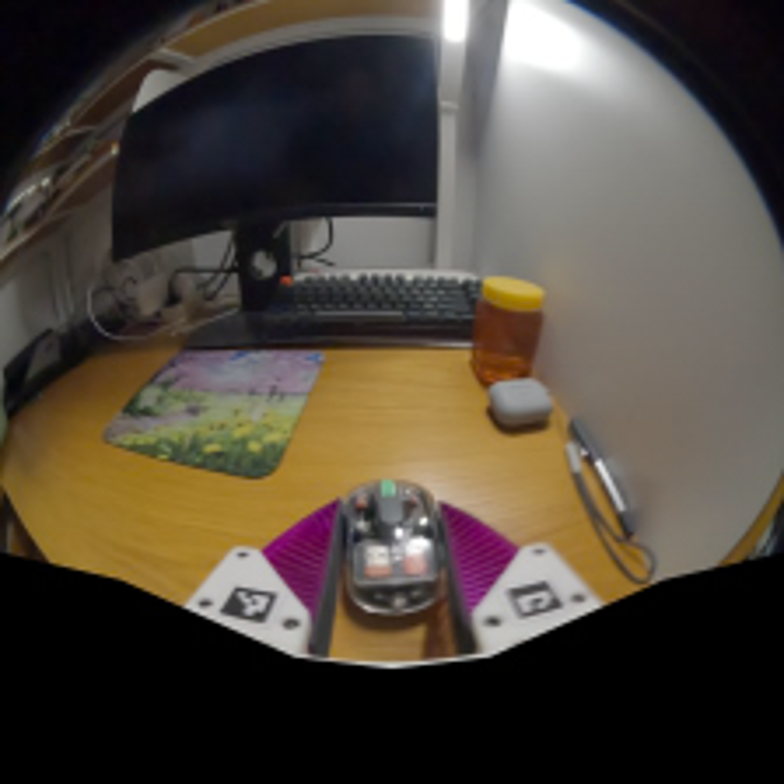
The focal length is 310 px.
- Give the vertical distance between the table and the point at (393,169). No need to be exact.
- ~10 inches
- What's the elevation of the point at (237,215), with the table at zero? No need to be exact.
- ~8 inches
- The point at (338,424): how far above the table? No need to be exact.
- ~0 inches
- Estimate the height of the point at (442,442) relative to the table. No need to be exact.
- ~0 inches
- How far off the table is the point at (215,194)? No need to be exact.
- ~9 inches
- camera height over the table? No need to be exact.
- ~8 inches
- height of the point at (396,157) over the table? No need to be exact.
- ~10 inches
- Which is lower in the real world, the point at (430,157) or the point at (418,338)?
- The point at (418,338)
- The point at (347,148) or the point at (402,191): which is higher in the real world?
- The point at (347,148)
